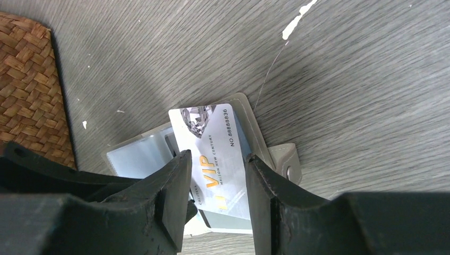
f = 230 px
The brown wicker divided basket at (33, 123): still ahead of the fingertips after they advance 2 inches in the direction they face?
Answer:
Yes.
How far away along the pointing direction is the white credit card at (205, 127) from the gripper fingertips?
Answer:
Around 17 millimetres.
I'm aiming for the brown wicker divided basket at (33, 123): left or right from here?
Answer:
Left.
